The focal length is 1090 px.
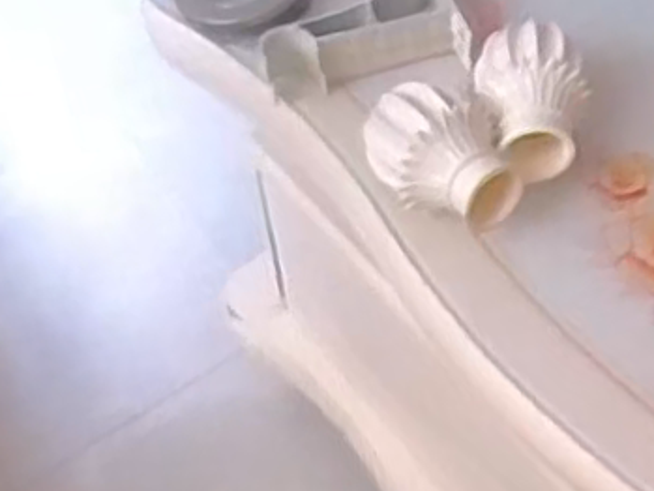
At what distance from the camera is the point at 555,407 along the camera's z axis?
0.477 metres

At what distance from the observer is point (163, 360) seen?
1026mm

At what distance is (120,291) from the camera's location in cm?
108.4

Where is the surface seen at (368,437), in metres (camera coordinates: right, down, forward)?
(0.032, 0.149, 0.830)

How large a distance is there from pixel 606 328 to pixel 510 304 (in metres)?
0.047

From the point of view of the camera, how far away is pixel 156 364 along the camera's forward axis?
102.4cm

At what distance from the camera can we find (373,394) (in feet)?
2.774

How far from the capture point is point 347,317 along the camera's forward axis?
0.882 meters

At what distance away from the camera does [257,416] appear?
3.140 ft

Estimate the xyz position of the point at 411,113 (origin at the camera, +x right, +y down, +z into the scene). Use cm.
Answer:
(4.1, -6.1, 51.8)

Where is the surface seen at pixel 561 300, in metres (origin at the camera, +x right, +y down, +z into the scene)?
(0.113, 0.027, 0.512)

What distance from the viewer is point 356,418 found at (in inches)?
32.96

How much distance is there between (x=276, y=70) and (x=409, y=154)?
0.110 meters

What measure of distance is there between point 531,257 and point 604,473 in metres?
0.117

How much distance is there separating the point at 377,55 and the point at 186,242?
0.551 metres

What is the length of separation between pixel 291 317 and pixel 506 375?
409 mm

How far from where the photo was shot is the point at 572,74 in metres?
0.533
